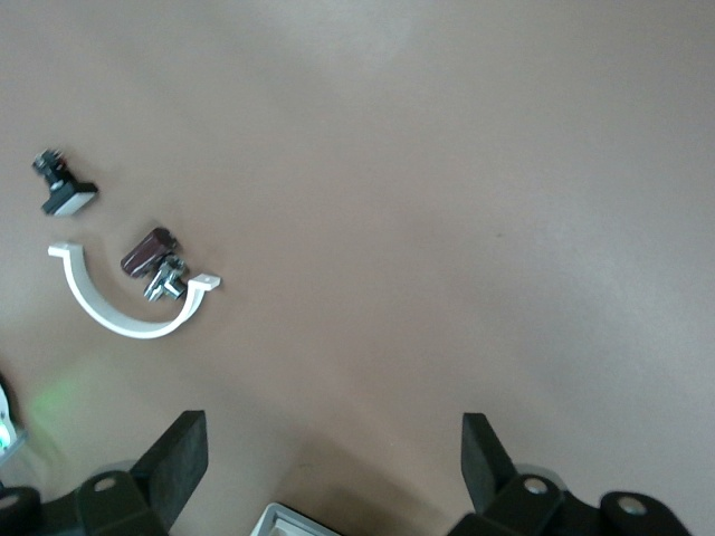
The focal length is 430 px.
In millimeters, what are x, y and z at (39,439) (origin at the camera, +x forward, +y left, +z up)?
(619, 464, -241)

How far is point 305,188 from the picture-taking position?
43.9 cm

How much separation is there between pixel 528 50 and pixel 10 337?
2.272 feet

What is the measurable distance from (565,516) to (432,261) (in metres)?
0.355

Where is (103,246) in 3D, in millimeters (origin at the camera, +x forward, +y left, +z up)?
(498, 298, 31)

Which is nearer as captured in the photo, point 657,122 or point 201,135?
point 657,122

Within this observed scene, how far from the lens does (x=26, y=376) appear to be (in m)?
0.582

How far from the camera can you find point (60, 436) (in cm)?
61.2

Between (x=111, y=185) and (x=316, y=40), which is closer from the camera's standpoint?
(x=316, y=40)

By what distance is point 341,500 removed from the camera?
576mm

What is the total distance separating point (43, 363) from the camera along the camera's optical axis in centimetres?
57.0

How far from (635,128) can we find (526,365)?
25.3 centimetres

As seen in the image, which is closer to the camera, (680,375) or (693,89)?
(693,89)

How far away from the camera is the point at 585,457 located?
49.9 cm

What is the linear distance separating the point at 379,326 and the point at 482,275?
0.124 meters

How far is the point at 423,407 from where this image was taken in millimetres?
507

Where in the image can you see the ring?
[122, 318]

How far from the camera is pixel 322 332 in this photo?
1.617 feet
